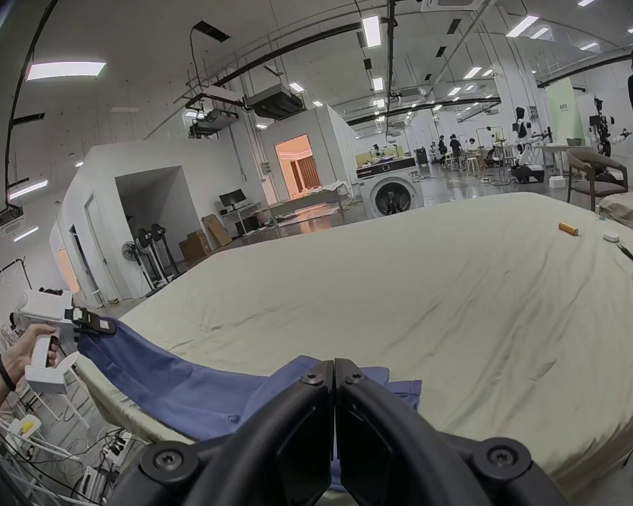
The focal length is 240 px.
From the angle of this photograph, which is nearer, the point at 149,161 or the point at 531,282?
the point at 531,282

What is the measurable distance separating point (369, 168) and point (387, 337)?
2.039 metres

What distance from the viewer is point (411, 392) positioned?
24.2 centimetres

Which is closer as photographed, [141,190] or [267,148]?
[141,190]

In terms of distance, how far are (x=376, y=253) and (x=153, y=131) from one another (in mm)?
10102

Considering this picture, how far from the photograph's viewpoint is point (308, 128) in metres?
6.669

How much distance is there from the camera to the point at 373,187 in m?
2.172

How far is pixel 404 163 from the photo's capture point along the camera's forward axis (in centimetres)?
201.9

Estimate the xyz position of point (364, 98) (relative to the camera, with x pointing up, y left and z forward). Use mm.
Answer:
(6027, -1743, 7786)

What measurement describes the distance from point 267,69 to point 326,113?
2.775 m

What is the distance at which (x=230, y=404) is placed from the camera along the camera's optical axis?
29.7 centimetres

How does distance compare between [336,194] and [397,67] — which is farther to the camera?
[397,67]

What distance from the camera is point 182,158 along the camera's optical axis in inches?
201.61

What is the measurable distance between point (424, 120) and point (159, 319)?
370.17 inches

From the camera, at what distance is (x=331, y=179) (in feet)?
23.172

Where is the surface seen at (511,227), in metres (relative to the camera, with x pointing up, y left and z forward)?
(0.087, -0.608, 0.569)

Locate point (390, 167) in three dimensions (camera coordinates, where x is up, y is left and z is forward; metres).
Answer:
(0.812, -0.682, 2.065)

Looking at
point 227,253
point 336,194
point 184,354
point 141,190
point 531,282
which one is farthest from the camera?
point 141,190

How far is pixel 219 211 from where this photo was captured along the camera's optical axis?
20.240ft

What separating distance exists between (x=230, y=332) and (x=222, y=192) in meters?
6.624

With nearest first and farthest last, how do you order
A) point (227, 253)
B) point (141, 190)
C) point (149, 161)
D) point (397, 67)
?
point (227, 253), point (149, 161), point (141, 190), point (397, 67)

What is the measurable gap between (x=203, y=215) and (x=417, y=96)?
841.9 centimetres

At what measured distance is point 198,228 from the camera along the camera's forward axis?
5.582 m
